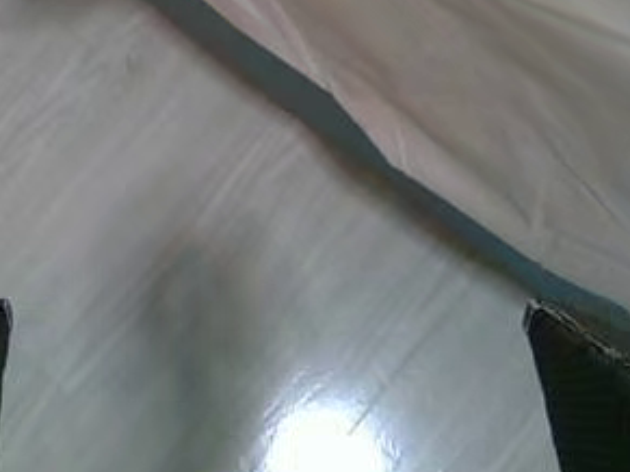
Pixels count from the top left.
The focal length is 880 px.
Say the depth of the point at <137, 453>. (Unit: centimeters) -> 68.4 cm.
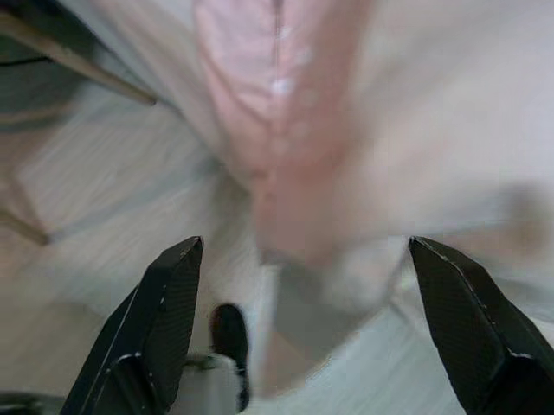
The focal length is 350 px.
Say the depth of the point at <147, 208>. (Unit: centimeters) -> 68.4 cm.
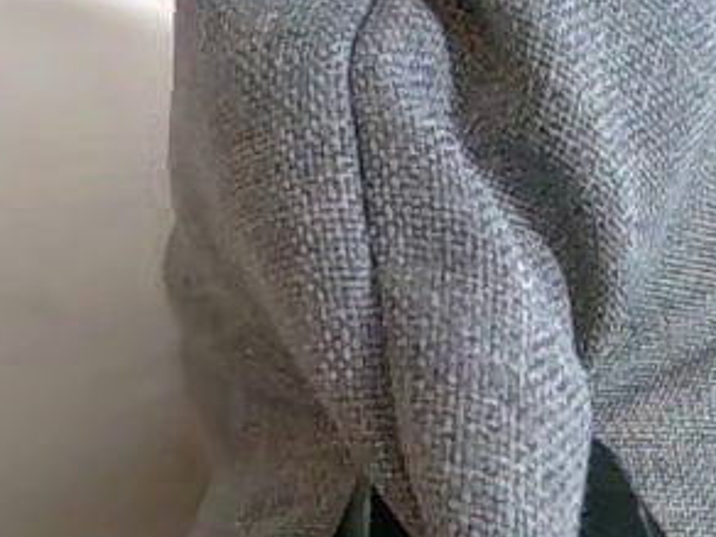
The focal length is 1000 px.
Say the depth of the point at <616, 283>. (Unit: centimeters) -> 8.9 cm.
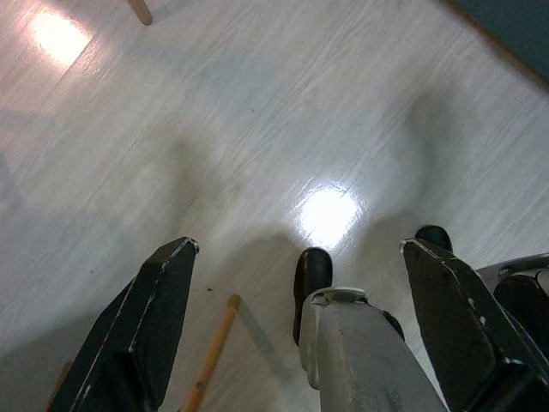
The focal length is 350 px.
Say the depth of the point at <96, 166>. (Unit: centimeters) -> 67.3 cm.
